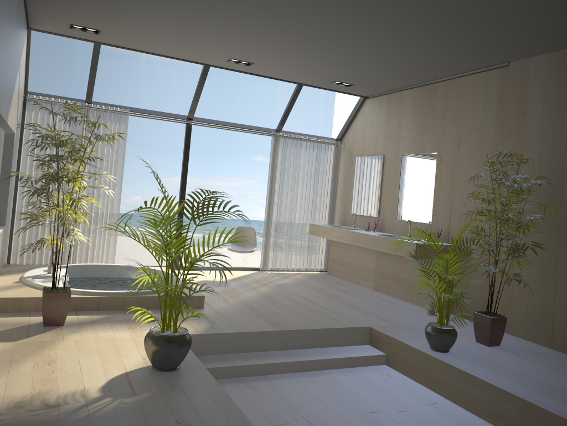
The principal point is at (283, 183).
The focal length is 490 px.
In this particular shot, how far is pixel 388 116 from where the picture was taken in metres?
6.88

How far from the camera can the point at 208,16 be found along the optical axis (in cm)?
455

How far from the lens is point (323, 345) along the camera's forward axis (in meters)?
4.42

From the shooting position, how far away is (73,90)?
51.1ft

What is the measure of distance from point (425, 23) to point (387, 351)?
2.90 m

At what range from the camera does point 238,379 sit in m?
3.74

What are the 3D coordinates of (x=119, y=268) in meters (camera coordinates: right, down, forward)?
(-1.96, 1.02, 5.87)

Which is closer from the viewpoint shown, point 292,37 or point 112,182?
point 292,37

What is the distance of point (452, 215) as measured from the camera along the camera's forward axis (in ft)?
18.5

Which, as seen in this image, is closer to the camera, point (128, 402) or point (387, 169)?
point (128, 402)

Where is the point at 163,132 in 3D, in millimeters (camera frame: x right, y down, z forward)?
(-4125, -1760, 16867)

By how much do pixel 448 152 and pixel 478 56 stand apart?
120 cm

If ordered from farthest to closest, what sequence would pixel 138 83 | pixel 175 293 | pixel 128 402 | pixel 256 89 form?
pixel 256 89, pixel 138 83, pixel 175 293, pixel 128 402

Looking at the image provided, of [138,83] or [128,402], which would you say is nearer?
[128,402]

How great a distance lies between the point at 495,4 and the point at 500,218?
1804mm

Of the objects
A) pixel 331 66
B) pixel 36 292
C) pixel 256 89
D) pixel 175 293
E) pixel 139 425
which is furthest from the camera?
pixel 256 89

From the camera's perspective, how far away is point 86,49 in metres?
15.7

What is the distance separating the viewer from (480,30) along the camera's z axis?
14.1 feet

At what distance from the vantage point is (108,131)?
6354 mm

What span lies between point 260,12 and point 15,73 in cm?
225

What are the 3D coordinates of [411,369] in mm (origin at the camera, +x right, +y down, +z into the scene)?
(1065, 1551, 4092)

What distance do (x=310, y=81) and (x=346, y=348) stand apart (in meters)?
3.70

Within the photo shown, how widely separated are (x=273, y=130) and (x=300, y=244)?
1.81 meters
